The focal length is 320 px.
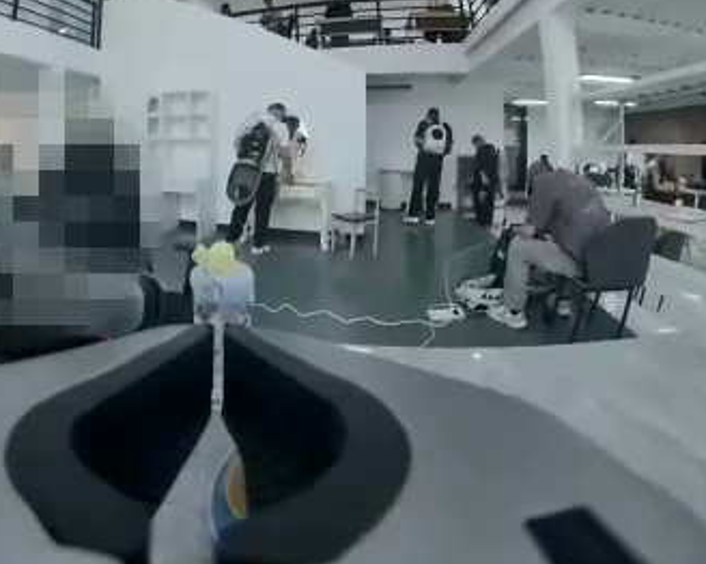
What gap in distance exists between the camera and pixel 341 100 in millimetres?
3507

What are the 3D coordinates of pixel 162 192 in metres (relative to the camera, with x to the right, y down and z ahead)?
(-2.355, -1.026, 3.493)

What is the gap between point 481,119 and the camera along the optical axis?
5843mm

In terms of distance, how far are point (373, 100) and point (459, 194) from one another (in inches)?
95.66

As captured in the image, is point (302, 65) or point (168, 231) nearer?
point (302, 65)

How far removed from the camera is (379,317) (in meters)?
2.445

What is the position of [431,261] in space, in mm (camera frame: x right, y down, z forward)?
(814, -191, 3606)

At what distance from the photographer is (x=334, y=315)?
2403 mm

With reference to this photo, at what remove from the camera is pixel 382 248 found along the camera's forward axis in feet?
12.870

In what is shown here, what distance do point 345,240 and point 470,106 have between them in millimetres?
3880

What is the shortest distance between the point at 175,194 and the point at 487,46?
476.7 cm

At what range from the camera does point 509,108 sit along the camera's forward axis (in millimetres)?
6375

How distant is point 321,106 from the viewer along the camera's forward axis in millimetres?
3513

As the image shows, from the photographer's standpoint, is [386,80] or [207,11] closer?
[207,11]

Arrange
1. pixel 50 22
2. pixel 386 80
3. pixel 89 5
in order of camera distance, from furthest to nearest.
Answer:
pixel 386 80, pixel 89 5, pixel 50 22

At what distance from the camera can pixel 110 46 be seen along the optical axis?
2875 mm

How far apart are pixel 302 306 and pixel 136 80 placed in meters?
3.815
